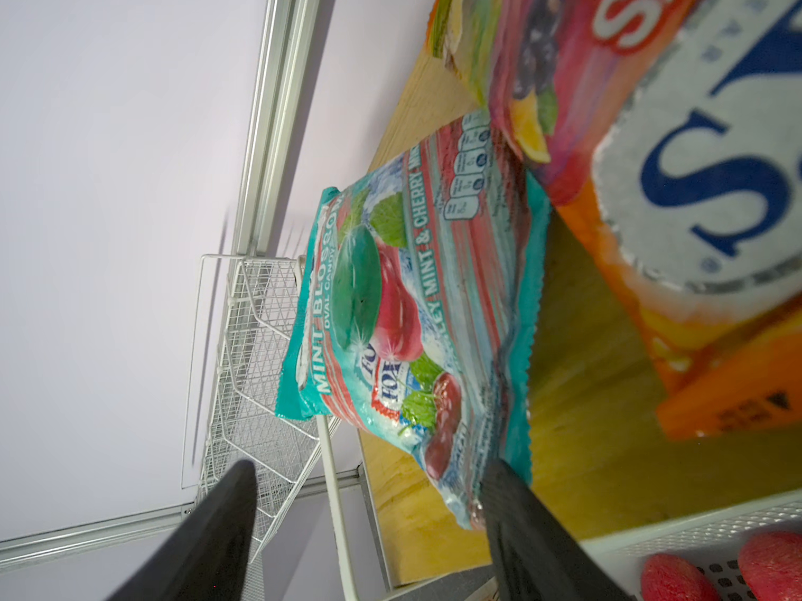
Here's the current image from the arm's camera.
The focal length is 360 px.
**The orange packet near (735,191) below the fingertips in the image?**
no

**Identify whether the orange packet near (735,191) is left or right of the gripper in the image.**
right

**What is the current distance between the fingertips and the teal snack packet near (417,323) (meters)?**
0.054 metres

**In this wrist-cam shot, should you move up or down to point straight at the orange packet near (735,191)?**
up

